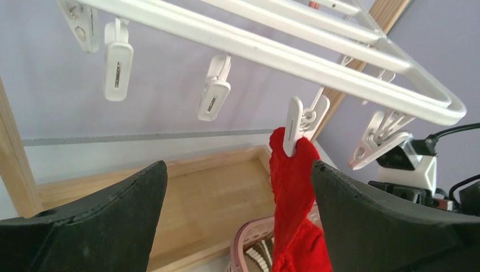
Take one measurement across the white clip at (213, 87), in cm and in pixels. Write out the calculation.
True span ≈ 1.8 cm
Edges: (204, 85), (229, 91)
Apparent span = √((229 − 204)² + (91 − 85)²) = 26 px
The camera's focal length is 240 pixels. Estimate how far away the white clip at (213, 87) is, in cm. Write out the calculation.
Distance = focal length × true span ÷ apparent span = 240 × 1.8 ÷ 26 = 16.6 cm
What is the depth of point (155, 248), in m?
0.485
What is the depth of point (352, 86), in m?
0.158
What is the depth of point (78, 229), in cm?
6.8
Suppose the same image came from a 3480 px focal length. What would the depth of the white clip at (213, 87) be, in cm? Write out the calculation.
Distance = focal length × true span ÷ apparent span = 3480 × 1.8 ÷ 26 = 240.9 cm
